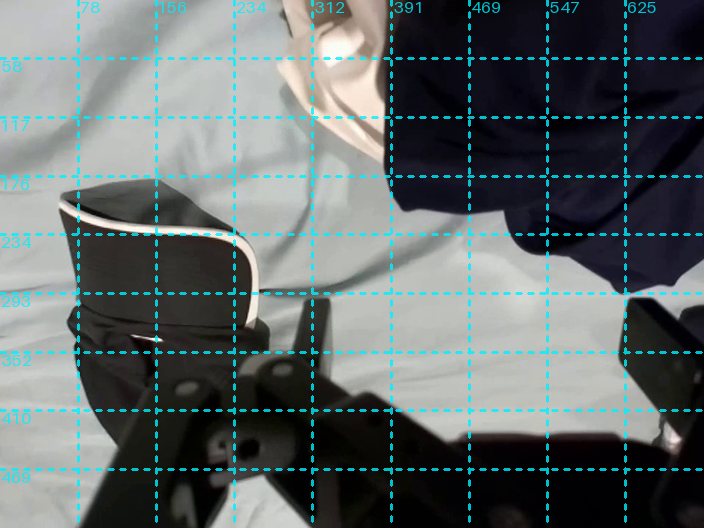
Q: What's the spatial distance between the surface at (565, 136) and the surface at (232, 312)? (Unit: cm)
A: Approximately 24.9cm
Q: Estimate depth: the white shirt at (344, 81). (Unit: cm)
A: Approximately 22.7cm
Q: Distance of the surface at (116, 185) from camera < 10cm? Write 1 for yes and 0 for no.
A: 0
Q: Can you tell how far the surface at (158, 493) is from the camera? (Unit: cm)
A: Approximately 8.3cm
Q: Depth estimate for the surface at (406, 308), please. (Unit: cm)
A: Approximately 38.4cm
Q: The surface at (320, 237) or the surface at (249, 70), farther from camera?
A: The surface at (320, 237)
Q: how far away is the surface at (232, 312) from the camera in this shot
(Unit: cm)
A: Approximately 36.9cm
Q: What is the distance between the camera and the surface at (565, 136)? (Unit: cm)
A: Approximately 19.6cm
